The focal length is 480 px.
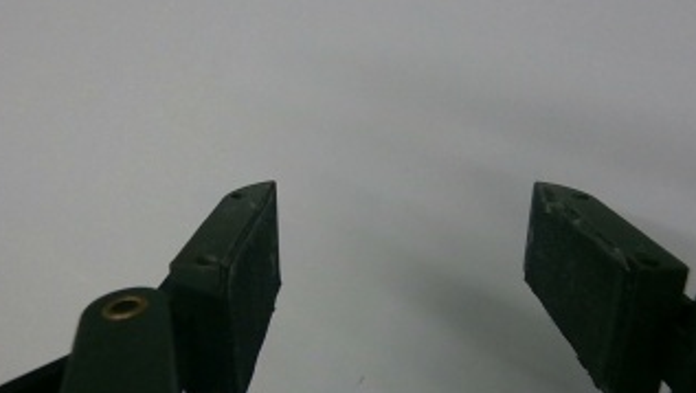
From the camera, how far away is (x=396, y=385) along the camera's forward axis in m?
0.136

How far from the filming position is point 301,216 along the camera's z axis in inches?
6.50

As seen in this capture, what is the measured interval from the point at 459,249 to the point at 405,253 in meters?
0.017

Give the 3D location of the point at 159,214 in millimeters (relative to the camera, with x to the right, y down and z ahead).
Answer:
(-72, 7, 184)

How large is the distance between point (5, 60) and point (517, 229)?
0.877 feet

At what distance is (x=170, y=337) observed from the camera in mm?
61

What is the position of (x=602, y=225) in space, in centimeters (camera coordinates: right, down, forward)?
(4.3, 0.5, 7.8)

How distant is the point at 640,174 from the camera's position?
13.6 cm

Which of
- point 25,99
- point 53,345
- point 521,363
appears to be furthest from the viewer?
point 25,99

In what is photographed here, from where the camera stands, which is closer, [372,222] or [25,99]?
[372,222]

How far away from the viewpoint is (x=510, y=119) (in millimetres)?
155

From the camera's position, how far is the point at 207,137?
0.192 meters

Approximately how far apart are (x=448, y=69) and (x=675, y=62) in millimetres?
71

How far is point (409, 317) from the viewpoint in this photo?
0.142 meters

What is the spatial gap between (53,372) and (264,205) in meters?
0.042

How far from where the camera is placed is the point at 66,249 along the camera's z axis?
0.192 meters

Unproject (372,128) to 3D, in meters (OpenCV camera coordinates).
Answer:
(0.009, -0.024, 0.170)

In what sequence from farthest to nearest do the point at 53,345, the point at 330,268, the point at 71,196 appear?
1. the point at 71,196
2. the point at 53,345
3. the point at 330,268

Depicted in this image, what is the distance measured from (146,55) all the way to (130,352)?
0.637ft

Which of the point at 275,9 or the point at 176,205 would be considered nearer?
the point at 176,205

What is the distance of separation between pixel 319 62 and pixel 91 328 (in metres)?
0.145

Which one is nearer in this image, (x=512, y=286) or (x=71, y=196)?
(x=512, y=286)

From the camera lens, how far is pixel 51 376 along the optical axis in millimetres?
64
